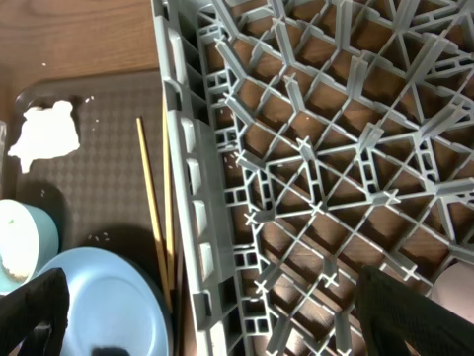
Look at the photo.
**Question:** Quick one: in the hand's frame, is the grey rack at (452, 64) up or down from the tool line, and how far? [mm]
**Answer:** The TCP, moving up or down in the tool frame to center on the grey rack at (452, 64), needs to go 44 mm up.

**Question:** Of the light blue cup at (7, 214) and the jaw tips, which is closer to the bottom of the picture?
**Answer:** The jaw tips are closer to the bottom edge than the light blue cup at (7, 214).

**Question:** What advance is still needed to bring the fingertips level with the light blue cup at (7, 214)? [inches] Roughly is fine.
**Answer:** Close to 12 in.

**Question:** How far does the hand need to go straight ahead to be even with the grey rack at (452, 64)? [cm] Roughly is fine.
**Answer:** The grey rack at (452, 64) is 23 cm ahead.

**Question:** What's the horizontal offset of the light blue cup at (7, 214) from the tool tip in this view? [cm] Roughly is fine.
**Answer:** That's 28 cm to the left.

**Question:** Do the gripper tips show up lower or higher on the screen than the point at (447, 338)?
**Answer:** The gripper tips are higher in the picture.

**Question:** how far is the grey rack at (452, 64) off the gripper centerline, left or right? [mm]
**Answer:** For the grey rack at (452, 64): 214 mm to the right.

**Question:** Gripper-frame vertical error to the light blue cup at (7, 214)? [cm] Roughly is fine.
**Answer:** The up/down move of the end effector in its own frame that lines it up with the light blue cup at (7, 214) is 15 cm down.

